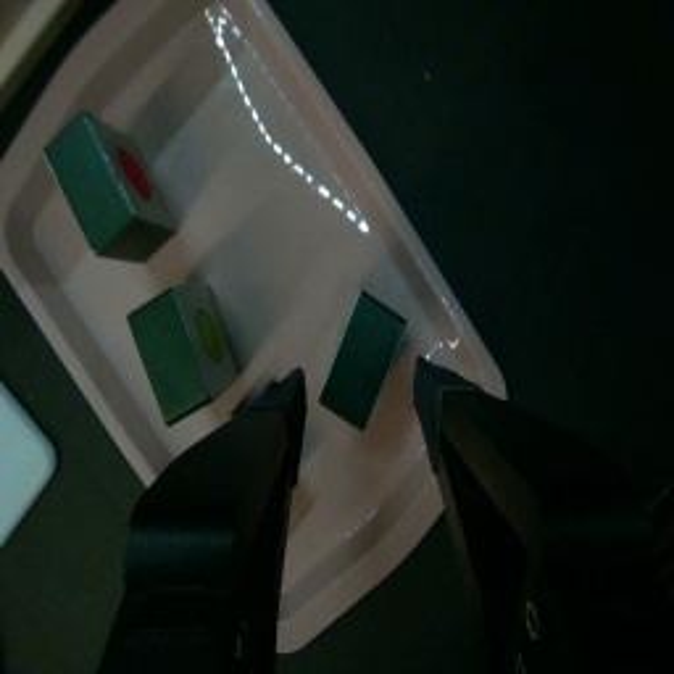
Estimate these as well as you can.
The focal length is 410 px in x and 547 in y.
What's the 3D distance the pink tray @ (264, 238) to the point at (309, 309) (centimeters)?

Best guess: 3.2 centimeters.

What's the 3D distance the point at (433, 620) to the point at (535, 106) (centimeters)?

Best guess: 18.5 centimeters.

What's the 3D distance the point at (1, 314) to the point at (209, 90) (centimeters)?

Best guess: 12.8 centimeters.

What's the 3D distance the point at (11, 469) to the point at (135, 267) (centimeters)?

Best guess: 9.6 centimeters.

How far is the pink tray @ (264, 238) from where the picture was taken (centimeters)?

About 18.7 centimeters from the camera.

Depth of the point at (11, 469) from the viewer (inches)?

Roughly 7.7 inches.

